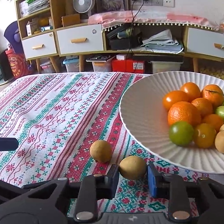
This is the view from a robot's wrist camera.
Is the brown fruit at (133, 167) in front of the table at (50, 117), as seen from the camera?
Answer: Yes.
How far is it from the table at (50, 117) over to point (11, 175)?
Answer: Roughly 12.2 cm.
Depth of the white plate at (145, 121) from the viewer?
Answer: It's about 19.7 cm away.
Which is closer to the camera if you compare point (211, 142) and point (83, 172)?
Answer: Point (211, 142) is closer to the camera.
